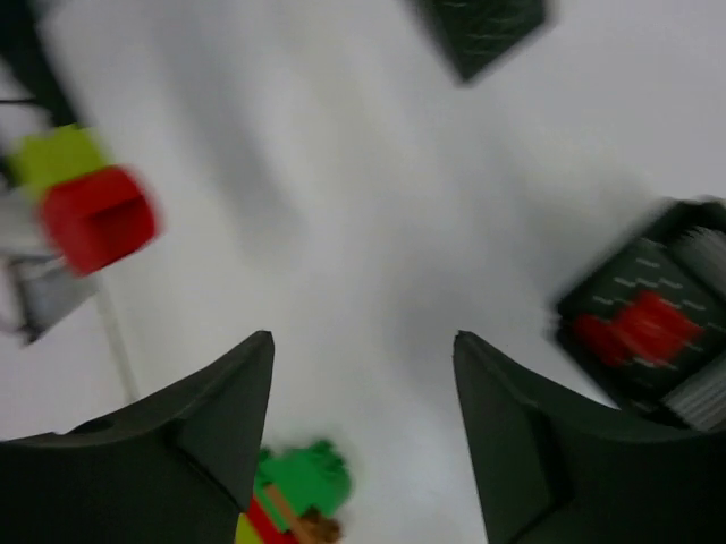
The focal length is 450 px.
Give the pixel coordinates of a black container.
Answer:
[601, 288]

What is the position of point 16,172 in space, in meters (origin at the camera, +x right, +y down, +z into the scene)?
(-0.159, -0.047, 0.197)

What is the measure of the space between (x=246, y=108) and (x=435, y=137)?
0.610 feet

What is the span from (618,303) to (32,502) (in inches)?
11.49

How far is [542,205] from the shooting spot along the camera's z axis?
0.300m

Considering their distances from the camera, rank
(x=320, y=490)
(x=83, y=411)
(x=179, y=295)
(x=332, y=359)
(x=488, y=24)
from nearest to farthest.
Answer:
(x=488, y=24)
(x=320, y=490)
(x=332, y=359)
(x=179, y=295)
(x=83, y=411)

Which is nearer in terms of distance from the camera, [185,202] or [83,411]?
[185,202]

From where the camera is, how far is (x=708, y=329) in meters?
0.255

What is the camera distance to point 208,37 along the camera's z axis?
43.6 cm

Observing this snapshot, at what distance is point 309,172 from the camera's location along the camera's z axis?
14.81 inches

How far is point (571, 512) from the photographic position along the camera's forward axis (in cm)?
6.6

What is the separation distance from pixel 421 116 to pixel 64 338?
44.1 centimetres

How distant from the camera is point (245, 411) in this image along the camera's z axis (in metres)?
0.116

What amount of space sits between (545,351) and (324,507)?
0.186 metres

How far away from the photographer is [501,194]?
312 mm

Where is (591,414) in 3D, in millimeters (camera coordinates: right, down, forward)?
(40, 25, 79)

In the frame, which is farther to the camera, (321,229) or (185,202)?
(185,202)

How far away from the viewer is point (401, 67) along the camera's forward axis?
35.0 centimetres
